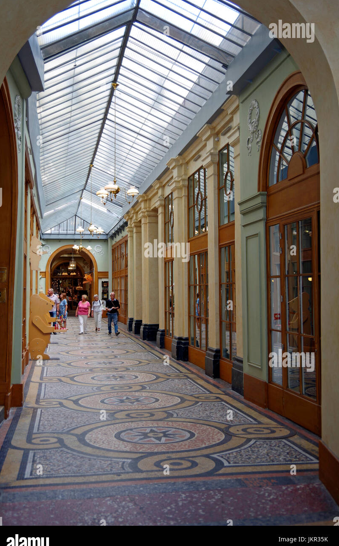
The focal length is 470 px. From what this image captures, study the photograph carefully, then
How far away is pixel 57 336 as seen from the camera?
15.8m

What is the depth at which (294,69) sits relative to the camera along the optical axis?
5.07 meters

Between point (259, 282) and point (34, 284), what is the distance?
30.2 ft

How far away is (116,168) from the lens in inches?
609

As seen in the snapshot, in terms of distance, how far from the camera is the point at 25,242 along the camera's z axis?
832 cm

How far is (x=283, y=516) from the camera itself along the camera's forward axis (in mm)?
2969

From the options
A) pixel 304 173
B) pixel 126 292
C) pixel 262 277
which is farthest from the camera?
pixel 126 292

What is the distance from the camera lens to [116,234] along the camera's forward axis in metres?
24.6

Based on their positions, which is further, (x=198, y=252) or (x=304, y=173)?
(x=198, y=252)

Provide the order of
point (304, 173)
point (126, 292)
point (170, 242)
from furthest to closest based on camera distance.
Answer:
point (126, 292), point (170, 242), point (304, 173)

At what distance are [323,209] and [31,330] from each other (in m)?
7.24

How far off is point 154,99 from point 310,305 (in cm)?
659

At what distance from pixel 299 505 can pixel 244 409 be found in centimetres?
271

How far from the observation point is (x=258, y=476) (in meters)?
3.63

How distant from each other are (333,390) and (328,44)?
245 centimetres

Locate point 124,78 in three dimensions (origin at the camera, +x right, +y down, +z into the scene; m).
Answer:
(-0.94, -4.11, 9.93)

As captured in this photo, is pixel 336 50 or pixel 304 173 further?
pixel 304 173

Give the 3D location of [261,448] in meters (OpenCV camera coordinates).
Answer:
(0.84, 1.60, 4.31)

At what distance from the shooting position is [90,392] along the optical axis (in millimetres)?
6844

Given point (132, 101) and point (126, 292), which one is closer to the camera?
point (132, 101)

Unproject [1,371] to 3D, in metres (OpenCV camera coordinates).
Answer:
(-1.98, 1.17, 5.55)

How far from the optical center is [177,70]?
8.29 meters

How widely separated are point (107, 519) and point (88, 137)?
1201 centimetres
